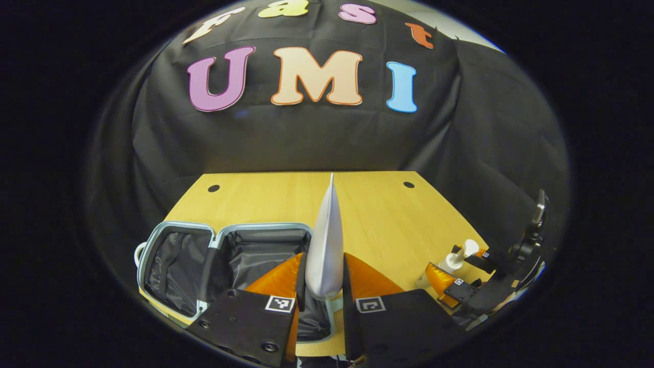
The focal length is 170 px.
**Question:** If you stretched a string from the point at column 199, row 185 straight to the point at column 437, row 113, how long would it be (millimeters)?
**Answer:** The segment joining the point at column 199, row 185 and the point at column 437, row 113 has a length of 1240 mm.

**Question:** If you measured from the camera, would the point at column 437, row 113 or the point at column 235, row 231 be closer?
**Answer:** Measured from the camera, the closer of the point at column 437, row 113 and the point at column 235, row 231 is the point at column 235, row 231.

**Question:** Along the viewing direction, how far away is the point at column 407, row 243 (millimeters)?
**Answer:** In camera coordinates, the point at column 407, row 243 has a depth of 403 mm.

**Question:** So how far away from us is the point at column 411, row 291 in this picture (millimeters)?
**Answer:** In camera coordinates, the point at column 411, row 291 has a depth of 64 mm.

